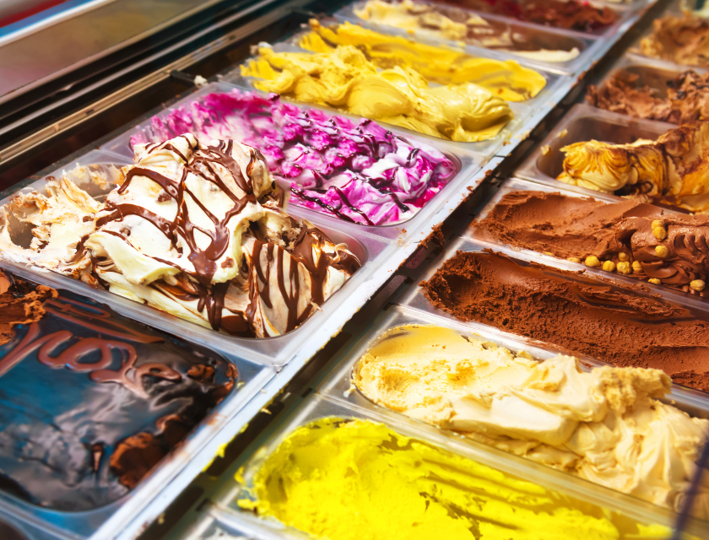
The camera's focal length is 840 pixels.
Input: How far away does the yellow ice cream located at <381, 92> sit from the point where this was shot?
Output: approx. 32.6 inches
